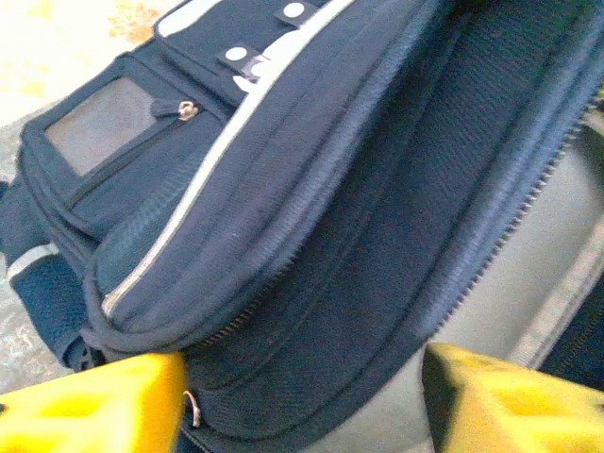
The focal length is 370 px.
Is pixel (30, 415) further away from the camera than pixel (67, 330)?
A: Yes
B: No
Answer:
B
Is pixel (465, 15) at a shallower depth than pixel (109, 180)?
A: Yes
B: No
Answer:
A
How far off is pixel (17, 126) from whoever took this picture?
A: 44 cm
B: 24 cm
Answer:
A
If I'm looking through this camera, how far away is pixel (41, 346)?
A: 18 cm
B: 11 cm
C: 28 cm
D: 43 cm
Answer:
C
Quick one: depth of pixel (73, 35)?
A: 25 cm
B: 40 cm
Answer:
B
